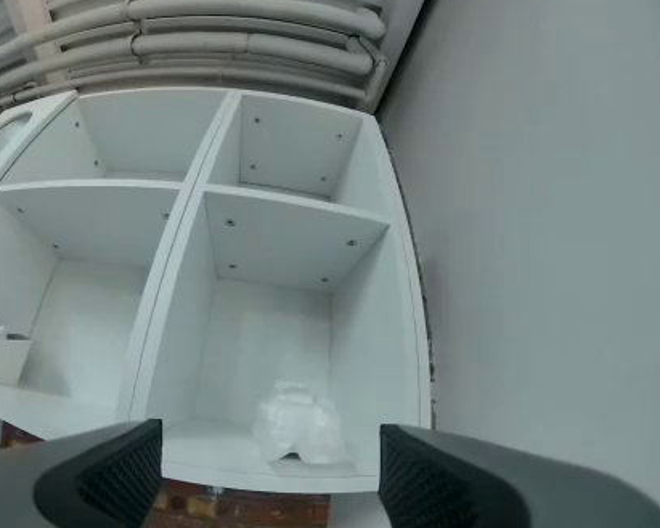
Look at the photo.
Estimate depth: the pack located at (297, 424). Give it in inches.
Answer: 6.8 in.
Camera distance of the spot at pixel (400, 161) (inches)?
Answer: 39.3 in.
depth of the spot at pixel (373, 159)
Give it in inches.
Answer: 17.3 in.
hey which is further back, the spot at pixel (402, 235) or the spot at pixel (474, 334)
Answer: The spot at pixel (474, 334).
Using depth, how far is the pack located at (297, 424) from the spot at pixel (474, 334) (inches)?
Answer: 20.0 in.
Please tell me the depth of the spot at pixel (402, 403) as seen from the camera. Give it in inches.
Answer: 9.3 in.
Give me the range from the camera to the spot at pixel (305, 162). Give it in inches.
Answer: 23.2 in.
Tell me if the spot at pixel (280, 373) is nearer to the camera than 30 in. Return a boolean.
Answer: True
